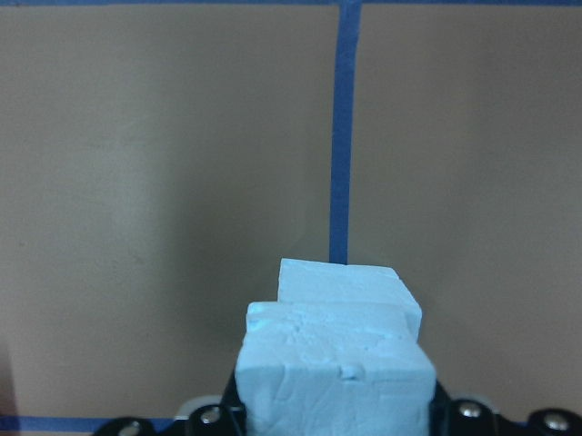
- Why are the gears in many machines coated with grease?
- Grease reduces friction and wear where the gear teeth rub together.
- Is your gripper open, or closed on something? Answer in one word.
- Closed
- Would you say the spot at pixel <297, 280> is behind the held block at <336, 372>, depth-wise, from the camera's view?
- Yes
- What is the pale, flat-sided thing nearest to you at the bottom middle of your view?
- A block
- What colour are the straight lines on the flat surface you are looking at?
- Blue
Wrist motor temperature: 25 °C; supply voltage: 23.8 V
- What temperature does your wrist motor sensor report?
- My wrist motor sensor reports 25 °C.
